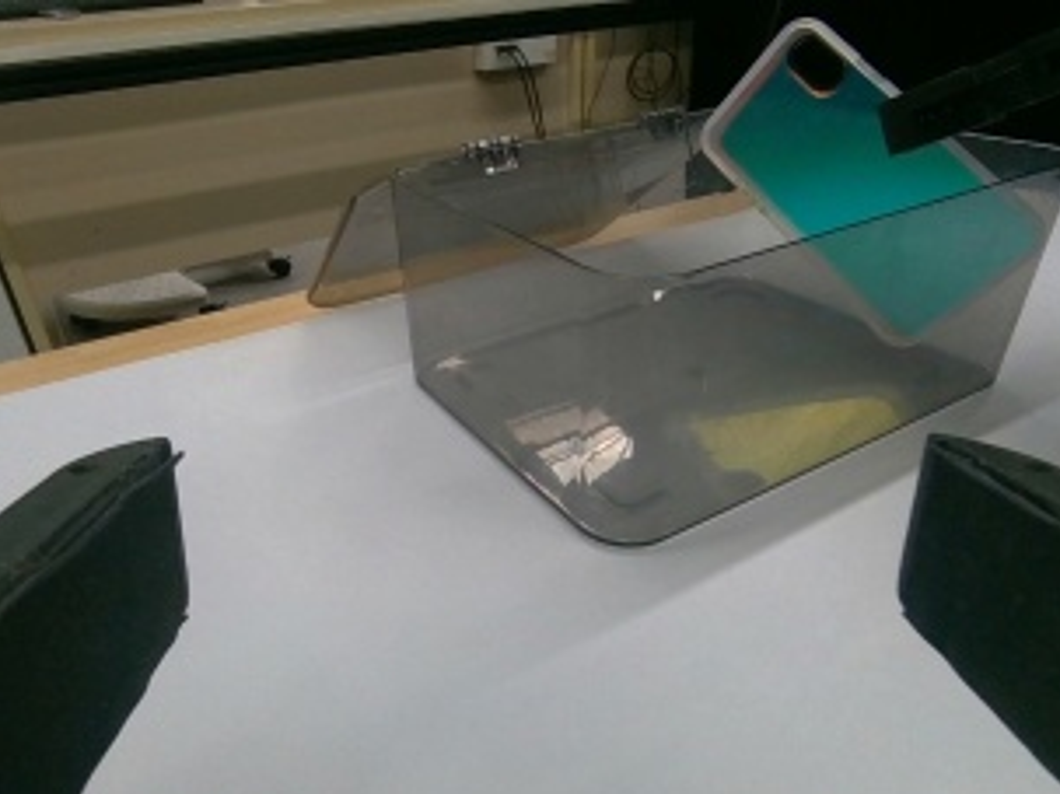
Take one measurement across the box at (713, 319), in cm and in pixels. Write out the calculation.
True span ≈ 25.5 cm
Edges: (413, 366), (1032, 270)
Span in pixels = √((1032 − 413)² + (366 − 270)²) = 626 px
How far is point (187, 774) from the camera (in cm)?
19.4
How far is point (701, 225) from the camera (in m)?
0.43
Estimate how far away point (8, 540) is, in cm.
6.9
